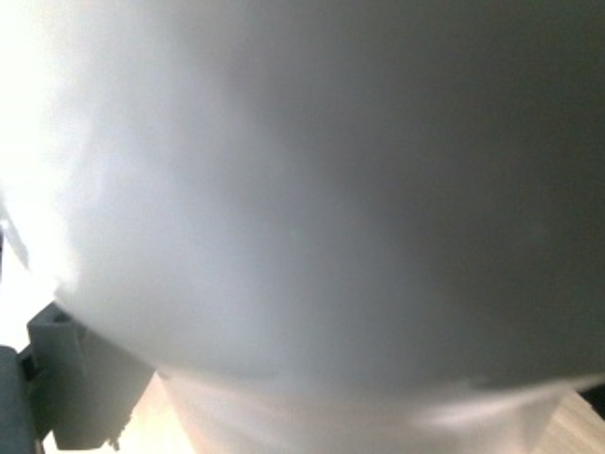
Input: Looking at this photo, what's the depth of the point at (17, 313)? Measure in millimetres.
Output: The depth is 250 millimetres.
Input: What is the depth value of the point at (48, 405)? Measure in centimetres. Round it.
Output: Maybe 7 centimetres.
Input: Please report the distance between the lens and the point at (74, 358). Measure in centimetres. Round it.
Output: I'd estimate 7 centimetres.
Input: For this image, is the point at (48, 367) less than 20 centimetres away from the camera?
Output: yes
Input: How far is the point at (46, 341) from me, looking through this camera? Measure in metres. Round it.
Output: I'd estimate 0.07 metres.
